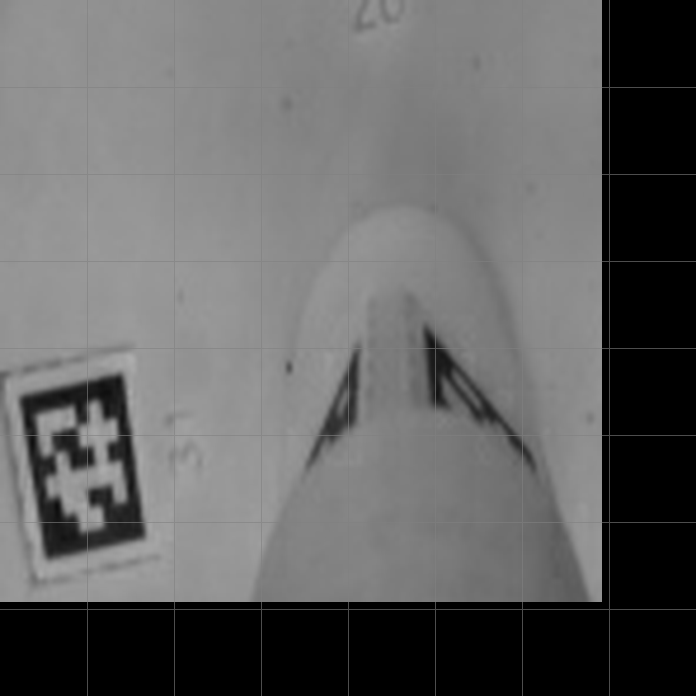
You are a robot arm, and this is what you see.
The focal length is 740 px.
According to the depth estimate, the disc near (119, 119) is 5.4 inches from the camera.
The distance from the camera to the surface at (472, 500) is 2.8 inches.
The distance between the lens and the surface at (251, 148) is 5.3 inches.
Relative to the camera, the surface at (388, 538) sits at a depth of 2.7 inches.
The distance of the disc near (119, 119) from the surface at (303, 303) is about 1.5 inches.
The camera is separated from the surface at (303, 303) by 5.5 inches.
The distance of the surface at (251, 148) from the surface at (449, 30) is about 1.5 inches.
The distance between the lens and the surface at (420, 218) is 5.3 inches.
